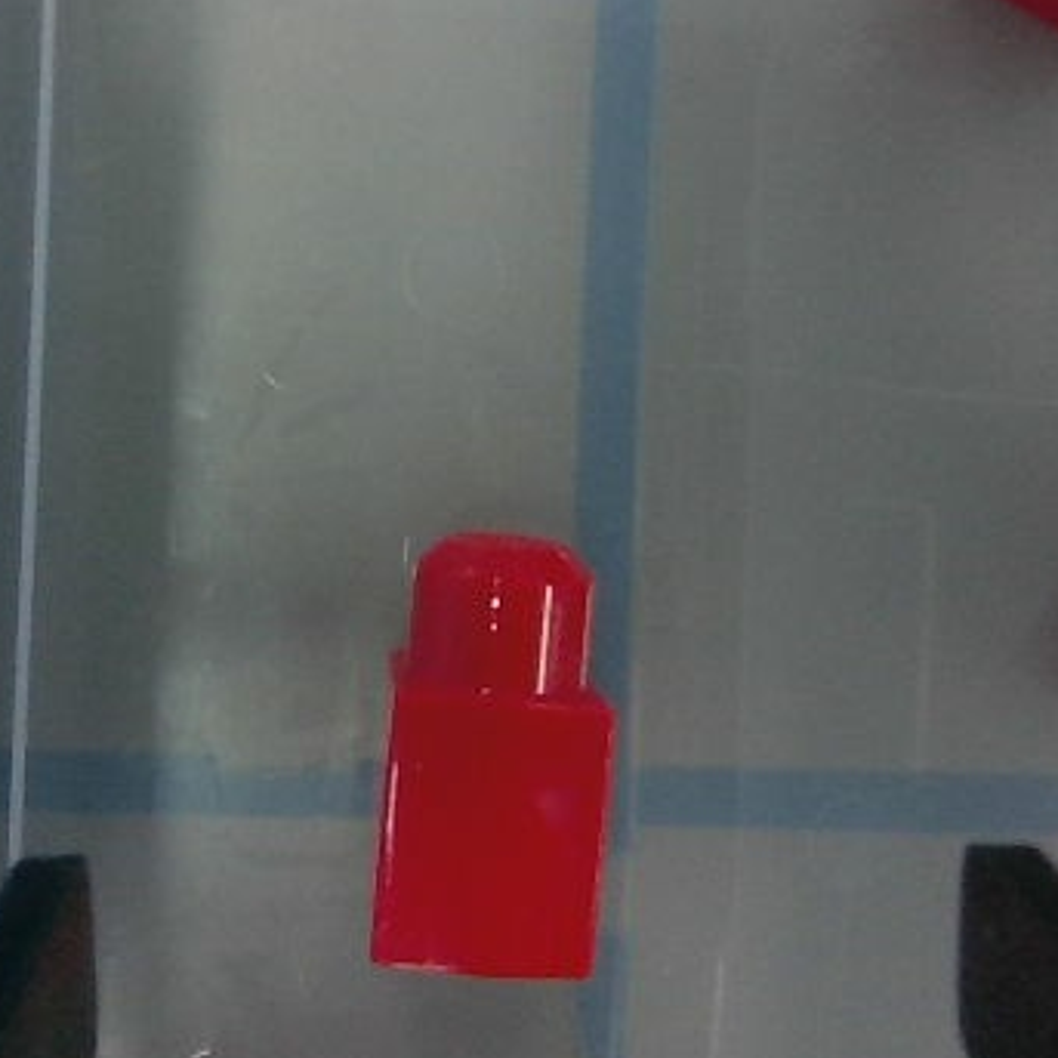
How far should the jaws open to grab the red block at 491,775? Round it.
0.03 meters
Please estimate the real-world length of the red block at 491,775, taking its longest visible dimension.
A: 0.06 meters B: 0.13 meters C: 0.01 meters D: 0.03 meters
A: 0.06 meters
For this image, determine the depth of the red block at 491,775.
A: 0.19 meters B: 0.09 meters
A: 0.19 meters
